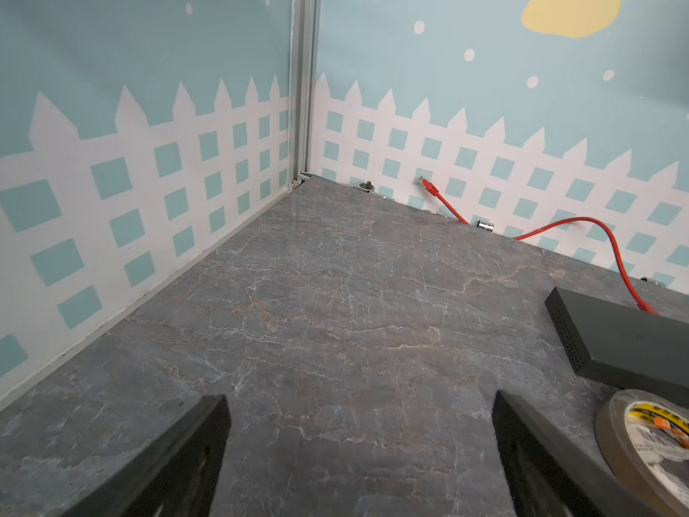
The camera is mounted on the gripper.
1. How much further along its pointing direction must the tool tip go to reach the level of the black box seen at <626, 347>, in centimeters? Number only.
15.2
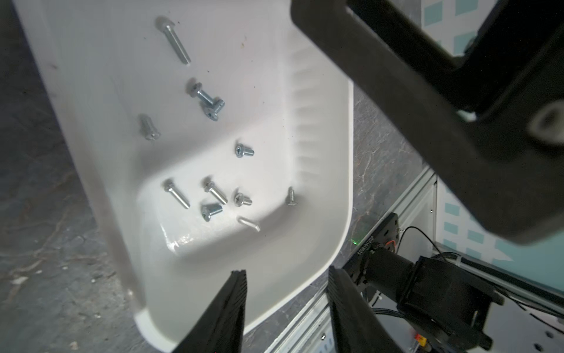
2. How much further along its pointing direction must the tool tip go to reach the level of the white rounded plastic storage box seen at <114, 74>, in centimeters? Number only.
6.7
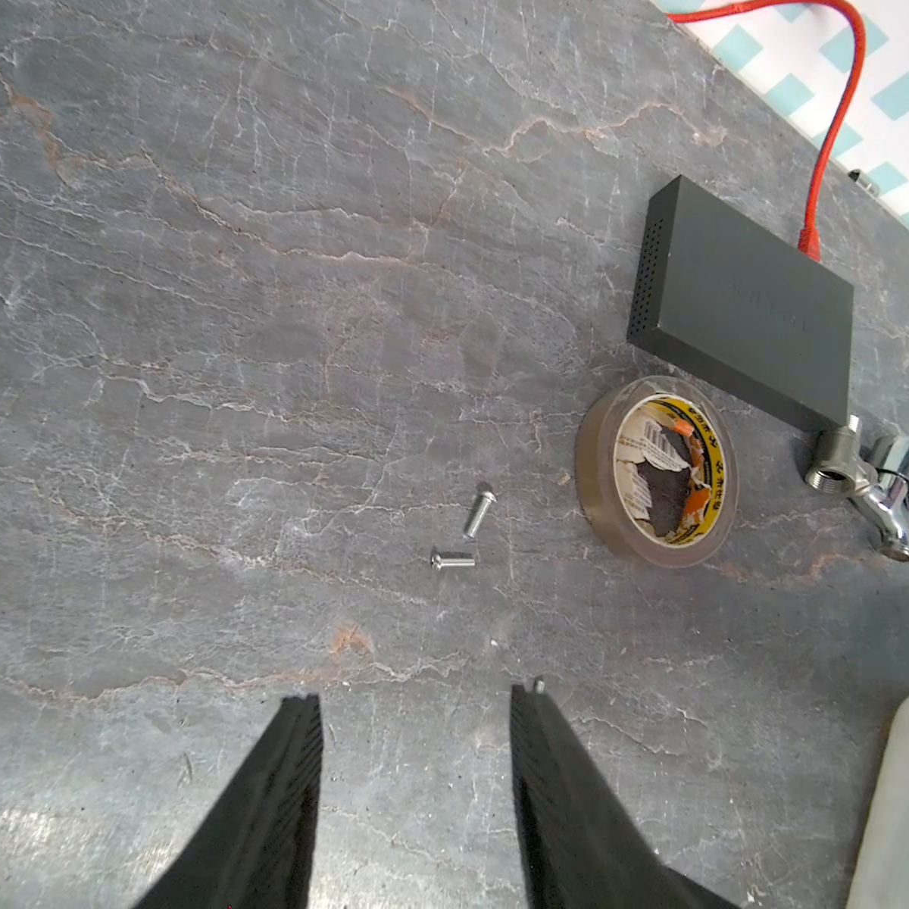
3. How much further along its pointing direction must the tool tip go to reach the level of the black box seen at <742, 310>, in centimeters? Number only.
24.8
